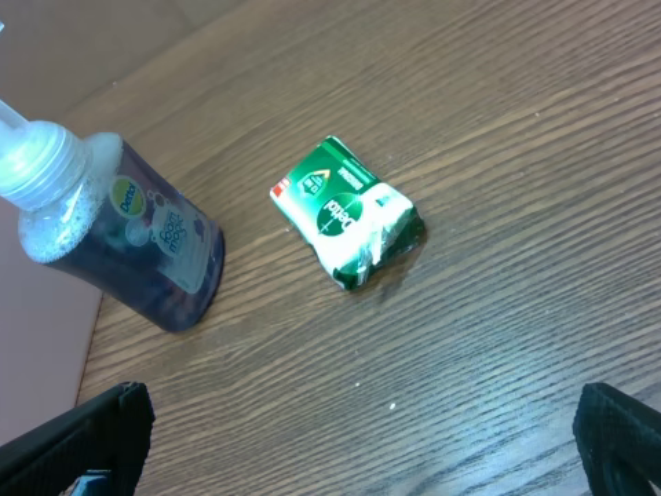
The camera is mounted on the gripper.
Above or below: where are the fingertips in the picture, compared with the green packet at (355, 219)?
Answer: below
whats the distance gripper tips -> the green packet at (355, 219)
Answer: roughly 14.6 centimeters
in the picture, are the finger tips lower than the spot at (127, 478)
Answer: no
